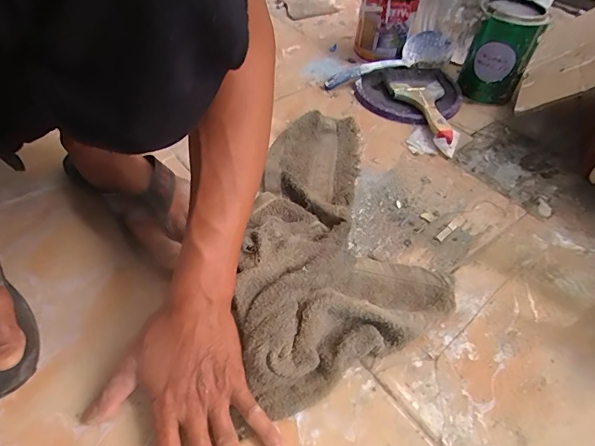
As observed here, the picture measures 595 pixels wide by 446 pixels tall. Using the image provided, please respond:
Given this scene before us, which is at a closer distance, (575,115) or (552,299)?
(552,299)

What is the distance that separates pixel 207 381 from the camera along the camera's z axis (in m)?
0.35

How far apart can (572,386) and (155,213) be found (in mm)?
455

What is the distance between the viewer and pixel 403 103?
690 mm

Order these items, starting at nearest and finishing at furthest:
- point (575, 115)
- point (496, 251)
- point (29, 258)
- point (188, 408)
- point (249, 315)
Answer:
1. point (188, 408)
2. point (249, 315)
3. point (29, 258)
4. point (496, 251)
5. point (575, 115)

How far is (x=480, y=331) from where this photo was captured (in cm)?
43.7

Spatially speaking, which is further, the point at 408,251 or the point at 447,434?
the point at 408,251

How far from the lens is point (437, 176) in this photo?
591 mm

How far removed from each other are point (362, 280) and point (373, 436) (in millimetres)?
160

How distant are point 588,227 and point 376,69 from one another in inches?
16.34

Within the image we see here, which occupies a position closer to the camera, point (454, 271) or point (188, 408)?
point (188, 408)

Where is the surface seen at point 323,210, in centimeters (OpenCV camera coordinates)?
(3.2, -1.5, 50.7)

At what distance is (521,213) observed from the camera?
21.90 inches

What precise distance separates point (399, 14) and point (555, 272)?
0.50 m

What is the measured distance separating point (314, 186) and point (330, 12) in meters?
0.57

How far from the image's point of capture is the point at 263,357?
14.36 inches

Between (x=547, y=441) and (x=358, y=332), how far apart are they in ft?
0.61

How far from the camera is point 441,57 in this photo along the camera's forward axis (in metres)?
0.77

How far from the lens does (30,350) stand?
38.5 cm

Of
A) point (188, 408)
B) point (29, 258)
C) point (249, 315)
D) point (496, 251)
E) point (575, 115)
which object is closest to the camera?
point (188, 408)

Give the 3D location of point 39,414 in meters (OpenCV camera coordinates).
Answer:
(-0.227, 0.169, 0.359)

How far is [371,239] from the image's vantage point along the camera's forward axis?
1.676 feet

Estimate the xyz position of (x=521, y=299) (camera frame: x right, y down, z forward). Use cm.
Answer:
(24.9, 8.6, 46.4)
